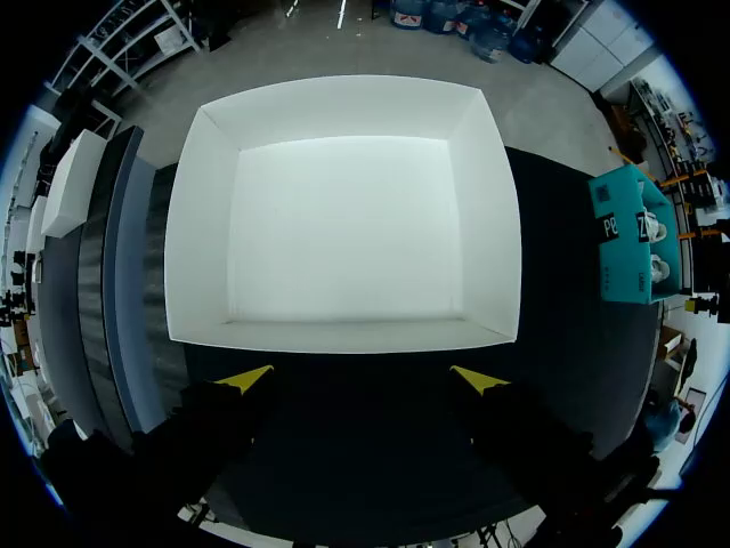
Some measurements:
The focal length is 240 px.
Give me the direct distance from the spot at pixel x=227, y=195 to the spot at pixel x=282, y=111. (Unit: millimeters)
161 millimeters
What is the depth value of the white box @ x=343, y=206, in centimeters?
34.7 centimeters
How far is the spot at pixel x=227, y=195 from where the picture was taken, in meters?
0.332 meters
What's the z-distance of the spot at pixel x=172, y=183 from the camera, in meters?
0.342 meters
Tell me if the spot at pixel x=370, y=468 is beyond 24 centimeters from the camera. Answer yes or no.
yes
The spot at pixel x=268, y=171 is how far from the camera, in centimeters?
34.6 centimeters
